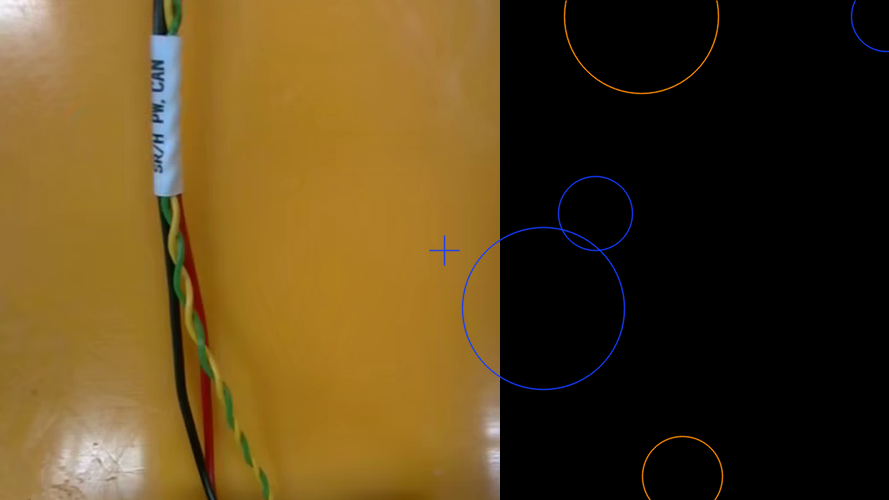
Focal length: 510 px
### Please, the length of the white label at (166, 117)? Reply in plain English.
My estimate is 0.024 metres.

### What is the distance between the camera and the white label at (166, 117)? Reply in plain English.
Around 0.077 metres.

